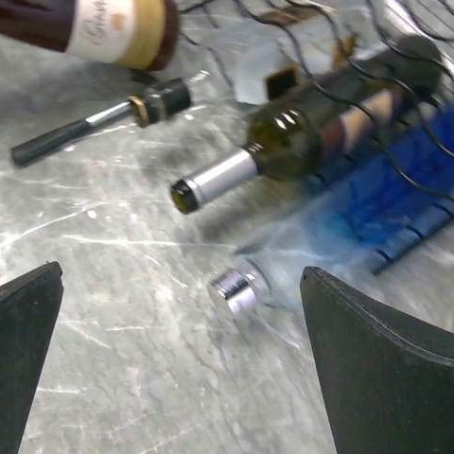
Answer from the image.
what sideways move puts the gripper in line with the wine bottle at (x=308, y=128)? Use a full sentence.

The arm's lateral step to align the jaws with the wine bottle at (x=308, y=128) is 98 millimeters to the right.

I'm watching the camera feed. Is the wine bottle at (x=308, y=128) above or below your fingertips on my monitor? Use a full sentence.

The wine bottle at (x=308, y=128) appears above the fingertips in the image.

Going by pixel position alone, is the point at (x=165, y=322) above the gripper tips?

No.

